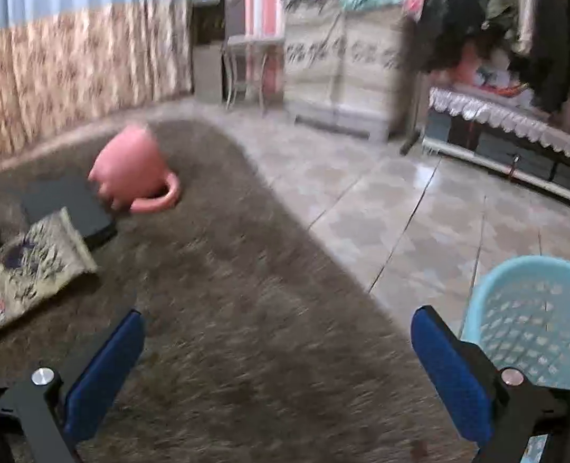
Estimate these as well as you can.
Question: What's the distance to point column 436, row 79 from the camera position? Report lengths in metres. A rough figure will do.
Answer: approx. 1.7 m

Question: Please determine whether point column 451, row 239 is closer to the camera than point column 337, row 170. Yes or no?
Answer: yes

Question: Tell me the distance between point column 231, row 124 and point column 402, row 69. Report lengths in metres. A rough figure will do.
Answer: approx. 1.2 m

